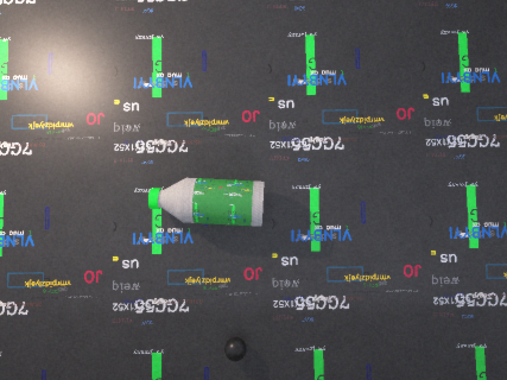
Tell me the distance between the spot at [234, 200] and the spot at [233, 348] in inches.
8
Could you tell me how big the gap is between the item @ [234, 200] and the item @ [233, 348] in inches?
6
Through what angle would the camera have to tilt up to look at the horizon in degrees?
88
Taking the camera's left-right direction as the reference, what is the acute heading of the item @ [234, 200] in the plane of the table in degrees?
3
